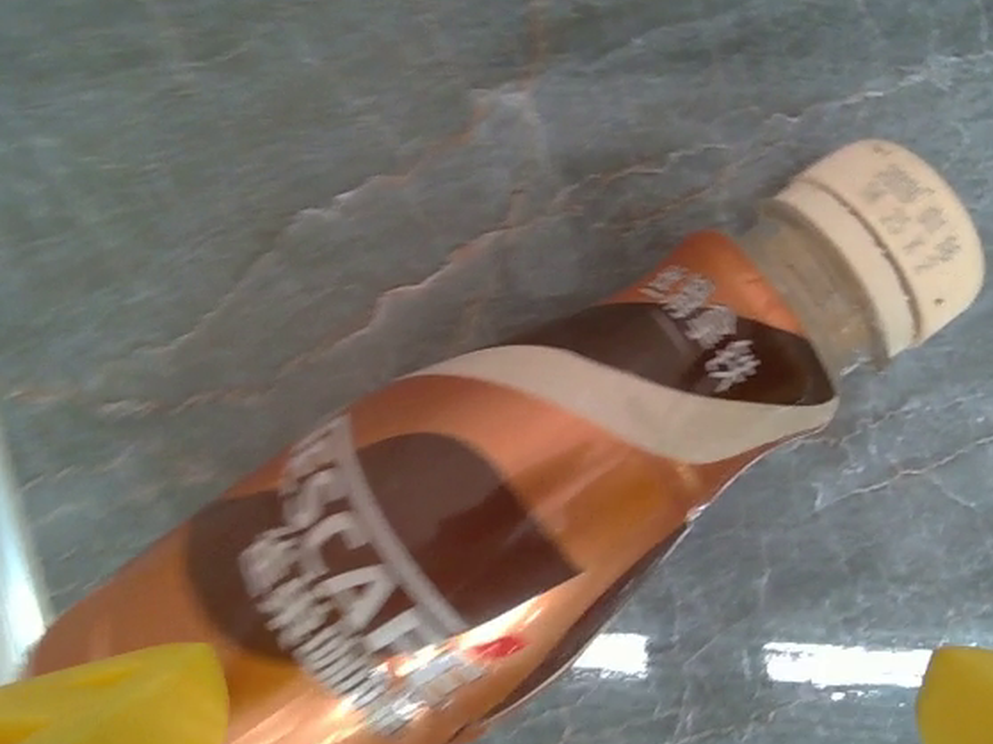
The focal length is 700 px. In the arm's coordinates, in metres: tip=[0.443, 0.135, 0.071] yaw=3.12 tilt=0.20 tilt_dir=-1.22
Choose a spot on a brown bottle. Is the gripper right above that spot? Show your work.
Brown bottle: pixel (499, 522)
Where the gripper would land: (572, 650)
Gap right in the image: about -0.008 m
Gap up in the image: about 0.021 m
Image right, in the arm's axes = (cos(yaw), sin(yaw)) = (cos(3.12), sin(3.12)) = (-1.000, 0.022)
Image up, in the arm's axes = (-sin(yaw), cos(yaw)) = (-0.022, -1.000)
Move = gap right * image right + gap up * image up = -0.008 * (-1.000, 0.022) + 0.021 * (-0.022, -1.000) = (0.008, -0.021) m
Goal = tip + move = (0.443, 0.135) + (0.008, -0.021) = (0.451, 0.114) m
Distance to move = sqrt(0.008^2 + (-0.021)^2) = 0.022 m
Lined up (within 0.02 m)? 0.022 >= 0.02, so no
